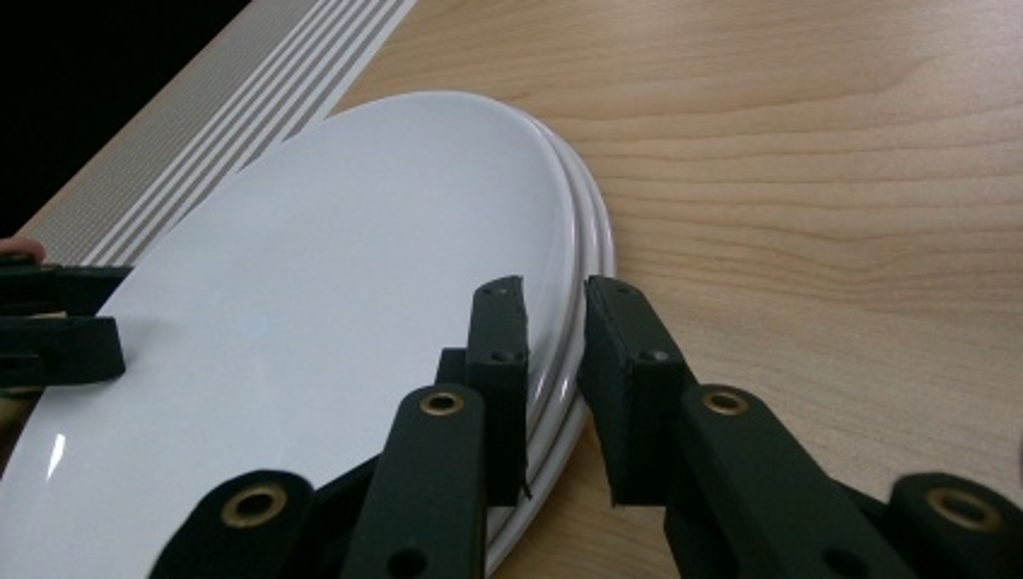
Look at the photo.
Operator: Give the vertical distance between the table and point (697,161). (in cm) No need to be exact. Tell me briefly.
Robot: It's 0 centimetres up.
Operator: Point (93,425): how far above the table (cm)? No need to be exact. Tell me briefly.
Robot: It's 2 centimetres up.
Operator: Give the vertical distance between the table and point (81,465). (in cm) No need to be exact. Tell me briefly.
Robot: Its height is 2 centimetres.
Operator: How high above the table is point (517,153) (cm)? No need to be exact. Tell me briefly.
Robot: It's 2 centimetres up.
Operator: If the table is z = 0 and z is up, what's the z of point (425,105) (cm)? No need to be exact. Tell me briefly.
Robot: Its height is 3 centimetres.
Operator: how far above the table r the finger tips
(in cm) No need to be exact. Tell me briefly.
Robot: The drop is 3 centimetres.
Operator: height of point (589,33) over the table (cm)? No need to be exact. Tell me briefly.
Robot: It's 0 centimetres up.
